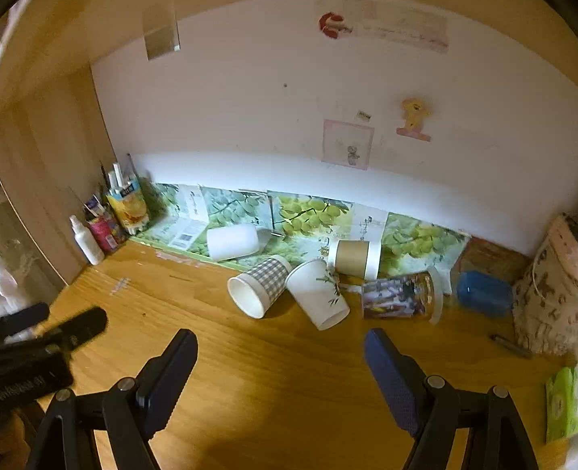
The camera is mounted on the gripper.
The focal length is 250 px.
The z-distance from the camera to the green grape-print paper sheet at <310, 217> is 45 cm.
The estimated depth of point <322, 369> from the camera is 30 cm.
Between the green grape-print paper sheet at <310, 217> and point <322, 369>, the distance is 26 cm.
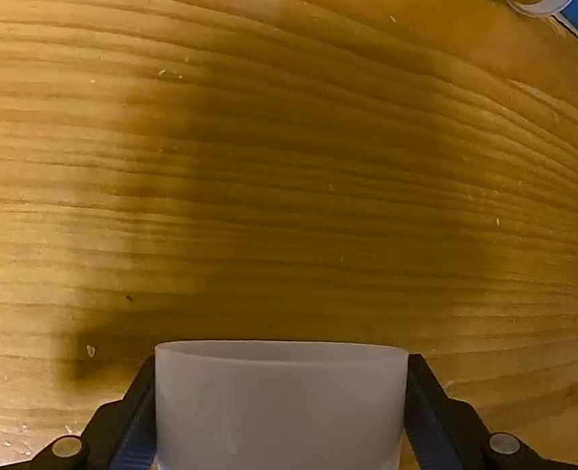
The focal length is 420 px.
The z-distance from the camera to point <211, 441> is 8 cm.
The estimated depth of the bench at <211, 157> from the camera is 14 cm.
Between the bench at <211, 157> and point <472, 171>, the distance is 12 cm.
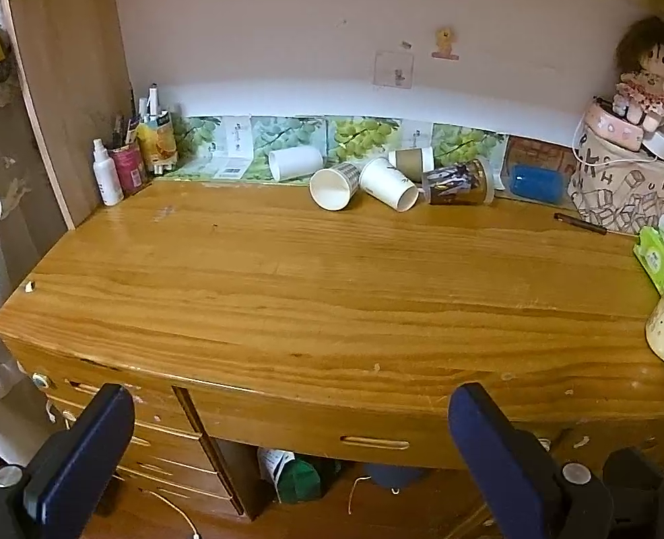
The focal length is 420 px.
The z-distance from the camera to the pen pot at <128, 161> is 71 cm.
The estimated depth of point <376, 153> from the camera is 81 cm.
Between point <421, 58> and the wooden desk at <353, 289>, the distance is 45 cm.
